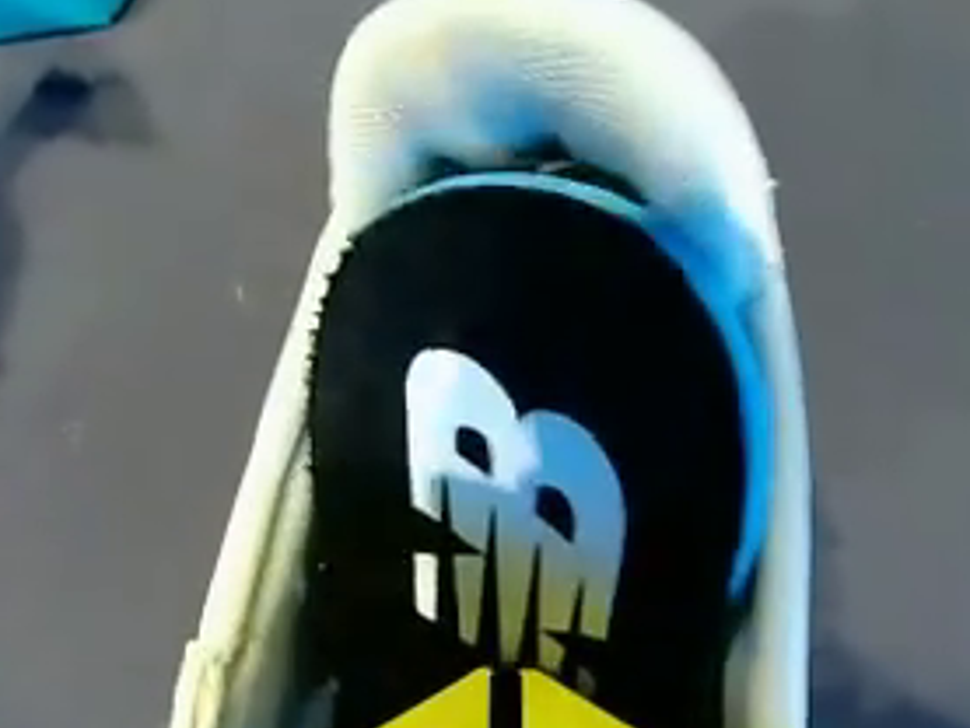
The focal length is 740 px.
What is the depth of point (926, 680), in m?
0.153
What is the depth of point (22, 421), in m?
0.191
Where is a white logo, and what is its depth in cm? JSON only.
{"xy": [523, 488], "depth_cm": 9.0}
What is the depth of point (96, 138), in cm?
20.5
